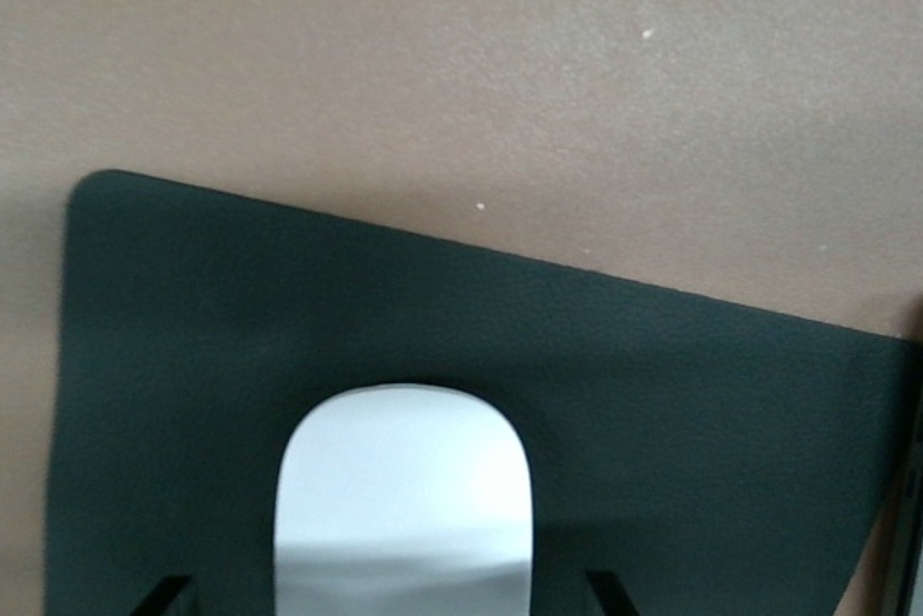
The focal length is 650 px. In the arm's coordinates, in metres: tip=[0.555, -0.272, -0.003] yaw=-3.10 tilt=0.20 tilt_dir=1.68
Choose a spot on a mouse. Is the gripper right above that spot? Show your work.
Mouse: at (403, 559)
Spot straight below the gripper: (394, 585)
Offset right in the image: about 0.003 m
Offset up in the image: about 0.018 m
Image right, in the arm's axes = (cos(yaw), sin(yaw)) = (cos(-3.10), sin(-3.10)) = (-0.999, -0.042)
Image up, in the arm's axes = (-sin(yaw), cos(yaw)) = (0.042, -0.999)
Move = offset right * image right + offset up * image up = 0.003 * (-0.999, -0.042) + 0.018 * (0.042, -0.999) = (-0.002, -0.018) m
Goal = tip + move = (0.555, -0.272) + (-0.002, -0.018) = (0.553, -0.290) m
Length of the move = sqrt((-0.002)^2 + (-0.018)^2) = 0.018 m
Lined up (within 0.02 m)? 0.018 < 0.02, so yes
